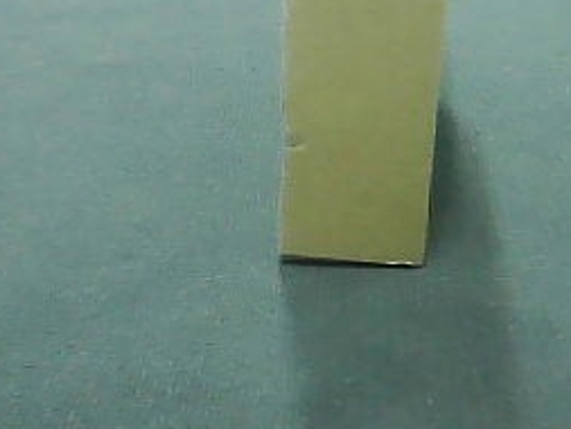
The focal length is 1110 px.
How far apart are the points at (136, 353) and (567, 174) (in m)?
0.227
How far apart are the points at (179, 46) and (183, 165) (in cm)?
22.8
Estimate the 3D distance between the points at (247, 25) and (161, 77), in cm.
13.0
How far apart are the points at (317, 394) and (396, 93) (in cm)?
10.9
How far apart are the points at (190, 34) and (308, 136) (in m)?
0.397
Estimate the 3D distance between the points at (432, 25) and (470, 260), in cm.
9.8
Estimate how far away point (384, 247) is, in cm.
40.4
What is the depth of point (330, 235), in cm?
40.5
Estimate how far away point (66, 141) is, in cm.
56.8
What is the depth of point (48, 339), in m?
0.378
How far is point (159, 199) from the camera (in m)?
0.496
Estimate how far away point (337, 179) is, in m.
0.396
